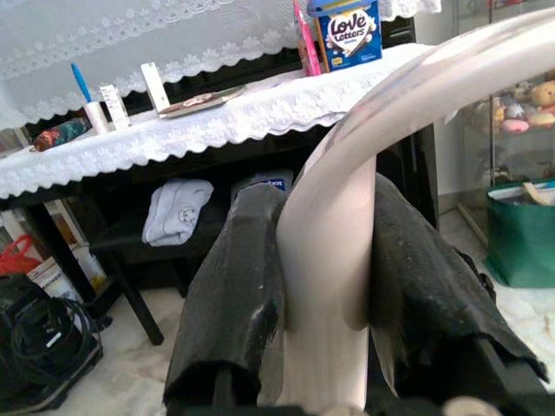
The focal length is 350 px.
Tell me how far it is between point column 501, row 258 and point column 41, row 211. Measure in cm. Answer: 152.4 cm
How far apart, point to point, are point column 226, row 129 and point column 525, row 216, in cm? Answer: 84.8 cm
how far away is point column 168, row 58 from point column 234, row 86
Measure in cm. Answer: 22.0 cm
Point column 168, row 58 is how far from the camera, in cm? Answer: 107.3 cm
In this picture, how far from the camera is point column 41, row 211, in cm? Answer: 120.6 cm
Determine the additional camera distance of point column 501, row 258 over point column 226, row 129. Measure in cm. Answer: 17.7 cm
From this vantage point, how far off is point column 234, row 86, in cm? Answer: 108.9 cm
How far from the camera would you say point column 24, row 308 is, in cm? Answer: 99.9 cm
